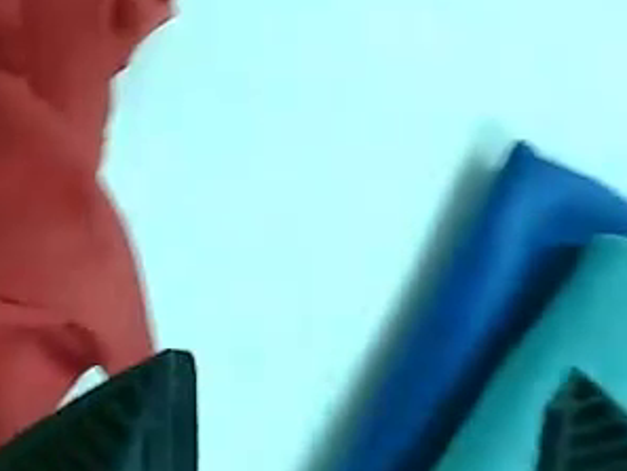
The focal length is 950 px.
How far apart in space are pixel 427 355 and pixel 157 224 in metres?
0.074

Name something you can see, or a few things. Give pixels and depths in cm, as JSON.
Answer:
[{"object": "blue shirt", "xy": [463, 353], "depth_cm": 23.2}]

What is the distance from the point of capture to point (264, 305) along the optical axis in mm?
239

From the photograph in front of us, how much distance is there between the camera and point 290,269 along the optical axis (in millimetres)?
241

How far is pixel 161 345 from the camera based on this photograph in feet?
0.768

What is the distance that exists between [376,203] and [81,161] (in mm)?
75

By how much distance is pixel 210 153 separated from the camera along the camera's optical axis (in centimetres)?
23.8

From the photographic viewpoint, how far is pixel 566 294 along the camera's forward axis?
234 millimetres

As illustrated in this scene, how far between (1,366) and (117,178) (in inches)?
2.09

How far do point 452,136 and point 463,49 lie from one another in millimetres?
23

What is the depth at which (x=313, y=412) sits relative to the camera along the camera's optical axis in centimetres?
24.1

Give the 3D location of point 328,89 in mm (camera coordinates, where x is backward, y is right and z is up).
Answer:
(-244, 4, 37)

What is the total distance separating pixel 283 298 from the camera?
9.47 inches

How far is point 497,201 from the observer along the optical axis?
0.790 ft

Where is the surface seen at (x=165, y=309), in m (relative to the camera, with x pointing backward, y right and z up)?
(-0.235, -0.037, -0.018)
